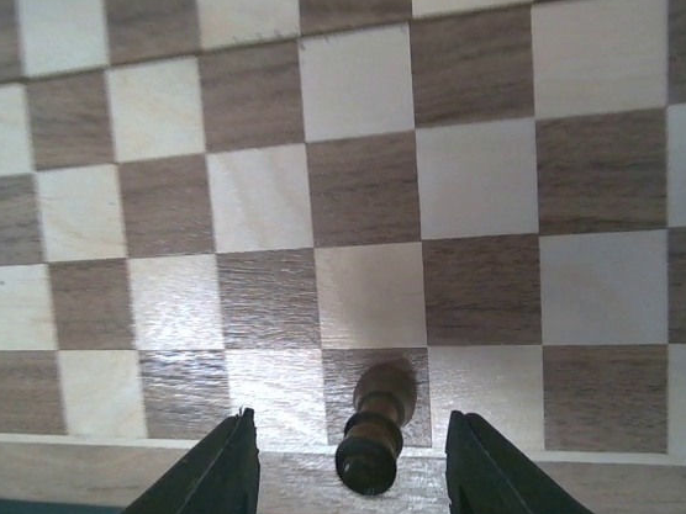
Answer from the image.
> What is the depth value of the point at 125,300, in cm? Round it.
15cm
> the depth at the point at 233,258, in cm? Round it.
14cm
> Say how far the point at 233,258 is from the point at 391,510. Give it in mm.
89mm
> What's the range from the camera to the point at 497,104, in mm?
127mm
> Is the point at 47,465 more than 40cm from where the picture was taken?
no
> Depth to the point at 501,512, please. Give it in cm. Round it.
6cm
